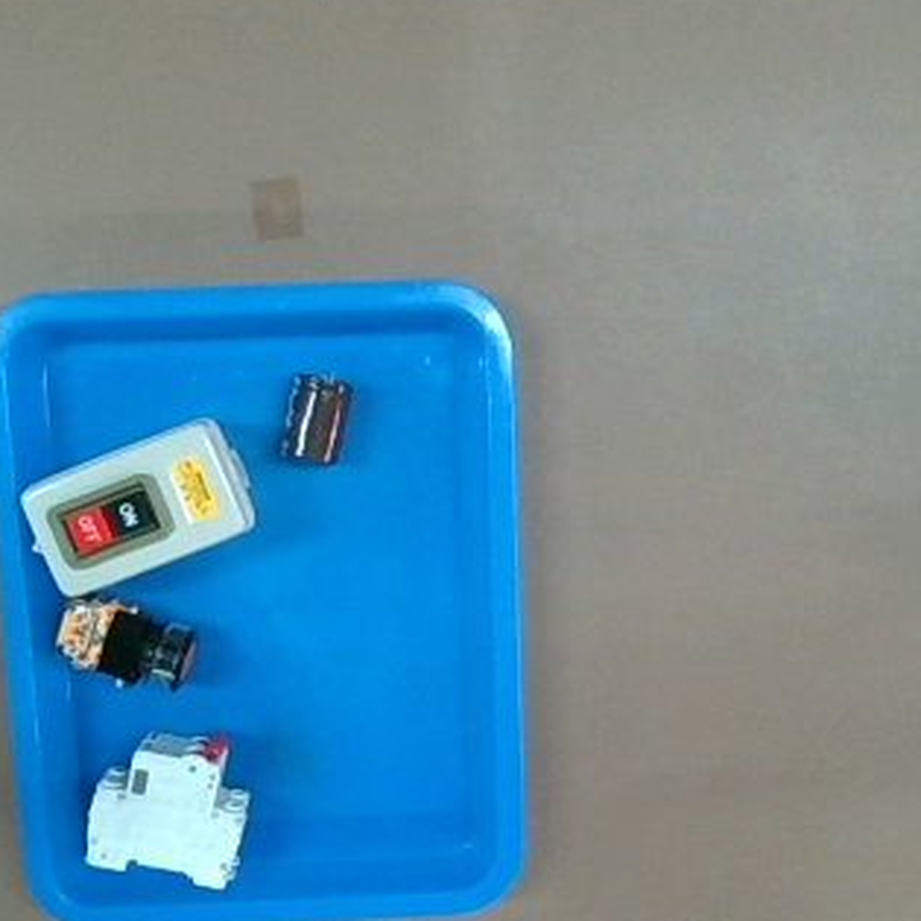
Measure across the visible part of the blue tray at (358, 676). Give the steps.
True span ≈ 26.2 cm
Edges: (2, 614), (520, 597)
Span in pixels = √((520 - 2)² + (614 - 597)²) = 518 px
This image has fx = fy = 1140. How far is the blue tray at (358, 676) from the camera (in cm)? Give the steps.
Distance from the camera = focal length × true span / span in pixels = 1140 × 26.2 / 518 = 57.7 cm
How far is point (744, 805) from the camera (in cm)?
64.0
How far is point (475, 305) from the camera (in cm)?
55.9
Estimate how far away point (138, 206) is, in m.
0.573
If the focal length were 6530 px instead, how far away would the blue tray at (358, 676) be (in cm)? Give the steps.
Distance from the camera = focal length × true span / span in pixels = 6530 × 26.2 / 518 = 330.3 cm
